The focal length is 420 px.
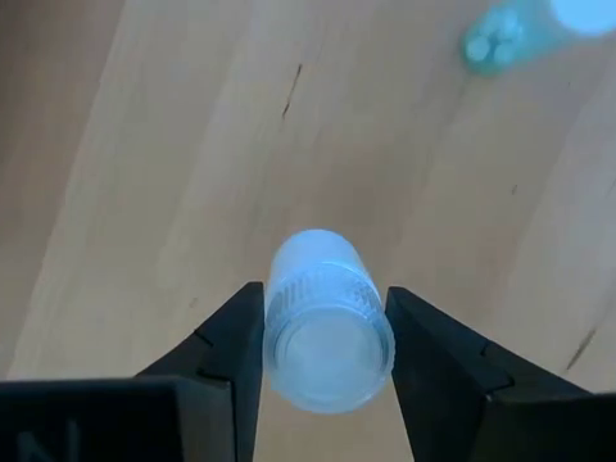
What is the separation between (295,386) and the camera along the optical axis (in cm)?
9.3

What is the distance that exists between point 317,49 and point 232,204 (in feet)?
0.237

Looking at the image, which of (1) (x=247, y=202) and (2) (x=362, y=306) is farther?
(1) (x=247, y=202)

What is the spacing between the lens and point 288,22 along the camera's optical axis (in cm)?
16.6

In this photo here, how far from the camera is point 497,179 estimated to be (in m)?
0.179

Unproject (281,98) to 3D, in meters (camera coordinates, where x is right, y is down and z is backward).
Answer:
(-0.011, -0.054, -0.170)

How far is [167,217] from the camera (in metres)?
0.177

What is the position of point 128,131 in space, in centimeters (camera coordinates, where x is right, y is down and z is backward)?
(-7.5, -4.1, -17.1)

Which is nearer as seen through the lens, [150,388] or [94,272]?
[150,388]

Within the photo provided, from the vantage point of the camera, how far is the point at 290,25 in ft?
0.544

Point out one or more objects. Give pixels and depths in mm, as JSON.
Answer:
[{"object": "white medicine bottle", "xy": [322, 320], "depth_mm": 93}, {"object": "greenish bottle", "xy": [497, 37], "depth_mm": 152}]

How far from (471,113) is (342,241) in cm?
8.0

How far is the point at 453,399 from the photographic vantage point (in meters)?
0.065

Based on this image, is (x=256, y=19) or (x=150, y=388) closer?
(x=150, y=388)

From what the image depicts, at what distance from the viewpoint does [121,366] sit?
188mm

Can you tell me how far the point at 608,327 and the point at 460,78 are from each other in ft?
0.432

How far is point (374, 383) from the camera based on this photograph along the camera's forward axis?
0.311 feet

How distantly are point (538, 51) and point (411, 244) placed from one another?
8.4cm
